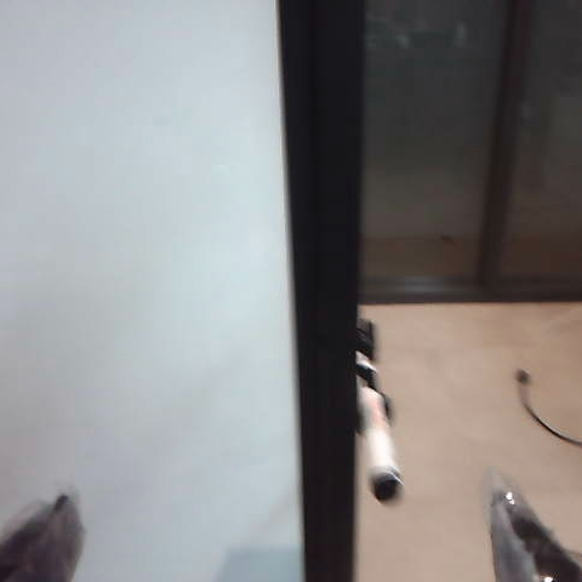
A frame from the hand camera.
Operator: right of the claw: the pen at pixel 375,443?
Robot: yep
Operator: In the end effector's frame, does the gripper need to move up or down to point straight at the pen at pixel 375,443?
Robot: down
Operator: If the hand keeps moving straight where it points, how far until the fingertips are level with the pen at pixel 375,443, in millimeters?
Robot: 156 mm
